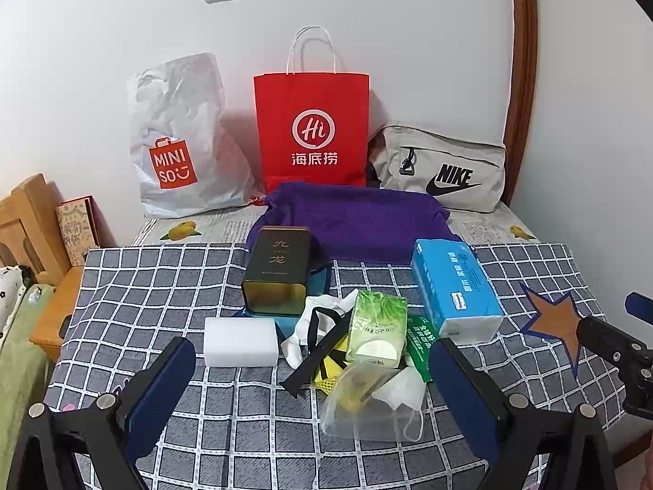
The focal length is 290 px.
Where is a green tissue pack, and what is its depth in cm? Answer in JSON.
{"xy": [376, 332], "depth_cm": 27.0}
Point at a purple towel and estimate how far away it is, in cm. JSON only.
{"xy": [354, 220], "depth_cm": 54.2}
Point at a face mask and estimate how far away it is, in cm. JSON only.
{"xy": [398, 395], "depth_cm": 25.4}
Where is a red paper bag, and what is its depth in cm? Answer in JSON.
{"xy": [312, 126], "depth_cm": 52.9}
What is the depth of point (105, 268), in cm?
41.9
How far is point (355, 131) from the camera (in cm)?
53.7
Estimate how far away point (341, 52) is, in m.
0.537
